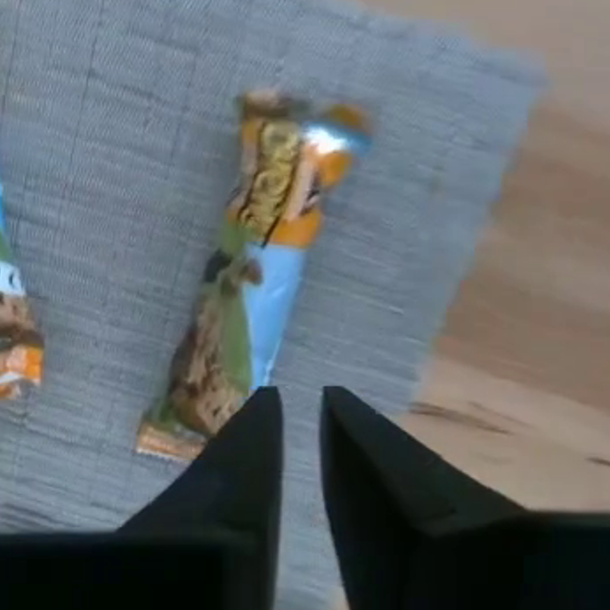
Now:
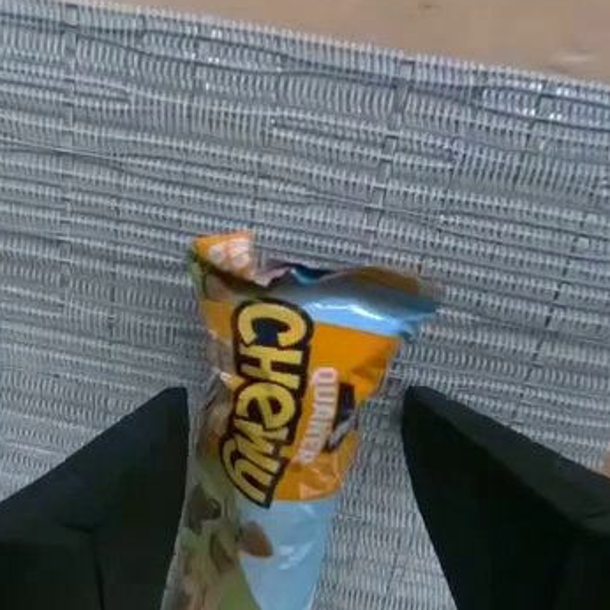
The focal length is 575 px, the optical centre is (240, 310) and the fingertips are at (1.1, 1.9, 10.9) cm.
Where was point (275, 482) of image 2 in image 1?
[271, 231]
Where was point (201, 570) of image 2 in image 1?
[212, 306]
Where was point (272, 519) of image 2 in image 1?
[266, 257]
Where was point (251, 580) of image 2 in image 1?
[247, 303]
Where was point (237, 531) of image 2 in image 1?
[242, 268]
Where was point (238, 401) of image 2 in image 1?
[255, 181]
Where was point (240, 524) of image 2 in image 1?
[245, 262]
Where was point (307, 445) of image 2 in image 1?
[292, 208]
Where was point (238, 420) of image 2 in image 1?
[254, 193]
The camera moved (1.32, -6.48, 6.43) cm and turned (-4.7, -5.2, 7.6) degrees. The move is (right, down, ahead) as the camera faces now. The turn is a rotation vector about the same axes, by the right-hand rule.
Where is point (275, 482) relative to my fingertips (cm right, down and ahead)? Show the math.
In image 1: (271, 231)
Lens distortion: small
Without the rotation = (271, 231) rotated by (4.7, 5.2, -7.6) degrees = (310, 175)
Shift in y = 175 − 482 = -307 px
Pixels from centre = 175 − 310 = -135 px
Depth = (focal length × move down − pixels from centre × move ahead) ÷ shift = (575 × (-6.48) − (-135) × 6.43) ÷ (-307) = (-3726 − (-868.05)) ÷ (-307) = -2857.95 ÷ (-307) = 9.3 cm
Right of the camera = (x − centre x) × depth ÷ focal length = (275 − 240) × 9.3 ÷ 575 = 0.6 cm
Down from the camera = (y − centre y) × depth ÷ focal length = (482 − 310) × 9.3 ÷ 575 = 2.8 cm
Offset = (right, down, depth) − fingertips = (0.6, 2.8, 9.3) − (1.1, 1.9, 10.9) = (-0.5, 0.9, -1.6) cm
Would closing now pinch that exact spot? yes
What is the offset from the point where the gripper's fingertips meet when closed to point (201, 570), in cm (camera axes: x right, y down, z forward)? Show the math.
In image 1: (212, 306)
Lens distortion: small
Without the rotation = (212, 306) rotated by (4.7, 5.2, -7.6) degrees = (261, 259)
Shift in y = 259 − 570 = -311 px
Pixels from centre = 259 − 310 = -51 px
Depth = (focal length × move down − pixels from centre × move ahead) ÷ shift = (575 × (-6.48) − (-51) × 6.43) ÷ (-311) = (-3726 − (-327.93)) ÷ (-311) = -3398.07 ÷ (-311) = 10.9 cm
Right of the camera = (x − centre x) × depth ÷ focal length = (201 − 240) × 10.9 ÷ 575 = -0.7 cm
Down from the camera = (y − centre y) × depth ÷ focal length = (570 − 310) × 10.9 ÷ 575 = 4.9 cm
Offset = (right, down, depth) − fingertips = (-0.7, 4.9, 10.9) − (1.1, 1.9, 10.9) = (-1.8, 3.0, 0.0) cm
Would closing now pinch that exact spot? no
